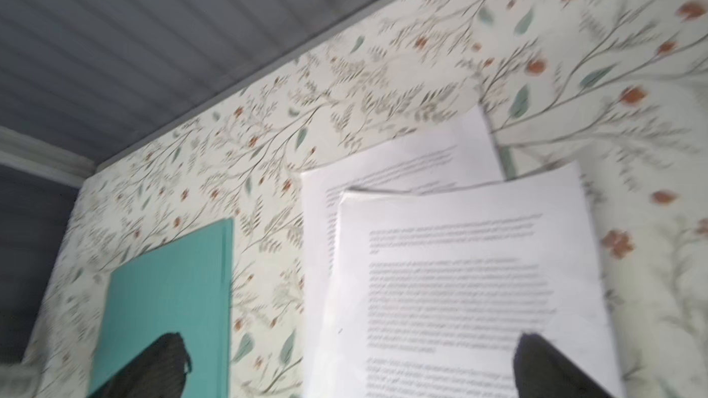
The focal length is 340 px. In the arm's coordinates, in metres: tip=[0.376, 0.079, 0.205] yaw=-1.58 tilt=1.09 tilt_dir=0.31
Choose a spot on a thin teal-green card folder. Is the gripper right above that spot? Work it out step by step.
Thin teal-green card folder: at (168, 293)
Going straight down, the gripper lands at: (491, 362)
Gap right in the picture ≈ -0.395 m
Gap up in the picture ≈ 0.083 m
Picture right, in the arm's axes = (cos(yaw), sin(yaw)) = (cos(-1.58), sin(-1.58)) = (-0.009, -1.000)
Picture up, in the arm's axes = (-sin(yaw), cos(yaw)) = (1.000, -0.009)
Move = gap right × picture right + gap up × picture up = -0.395 × (-0.009, -1.000) + 0.083 × (1.000, -0.009) = (0.087, 0.394) m
Goal = tip + move = (0.376, 0.079) + (0.087, 0.394) = (0.463, 0.473) m
Distance to move = √(0.087² + 0.394²) = 0.403 m
Lined up (within 0.02 m)? 0.403 ≥ 0.02, so no
